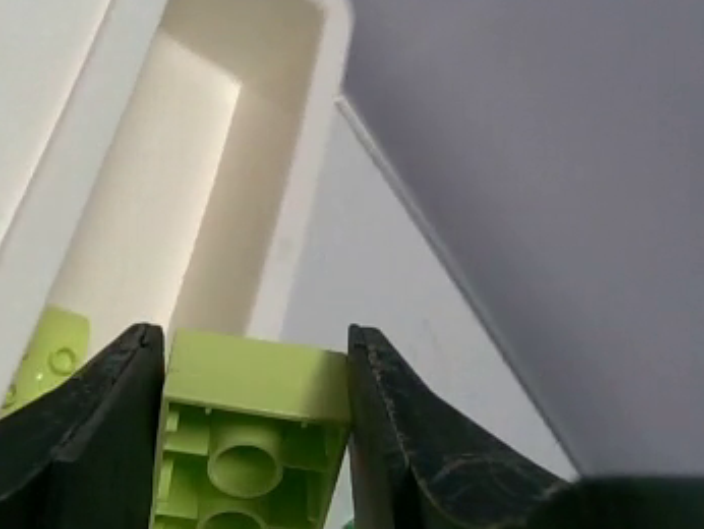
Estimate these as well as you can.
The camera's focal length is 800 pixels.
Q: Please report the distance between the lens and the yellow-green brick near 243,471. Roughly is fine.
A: 5 in
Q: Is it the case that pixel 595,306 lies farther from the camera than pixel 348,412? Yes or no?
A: yes
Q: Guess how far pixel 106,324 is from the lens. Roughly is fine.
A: 12 in
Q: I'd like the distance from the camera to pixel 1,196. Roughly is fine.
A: 8 in
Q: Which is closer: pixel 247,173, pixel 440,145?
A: pixel 247,173
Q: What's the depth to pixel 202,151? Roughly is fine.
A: 14 in
